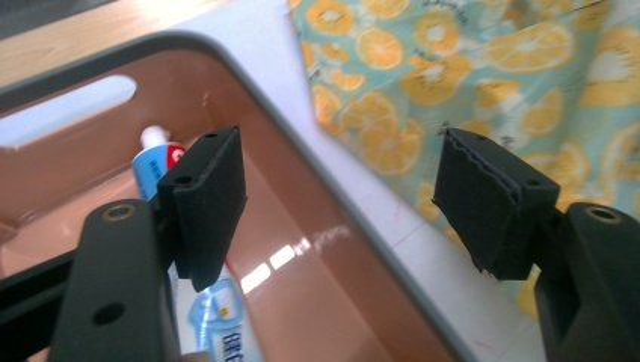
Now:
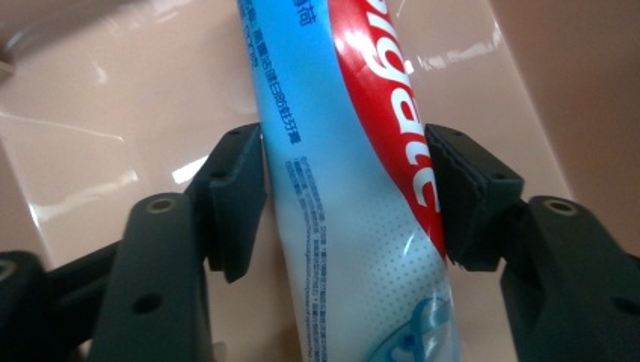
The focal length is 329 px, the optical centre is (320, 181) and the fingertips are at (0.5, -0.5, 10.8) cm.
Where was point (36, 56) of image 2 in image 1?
[33, 223]
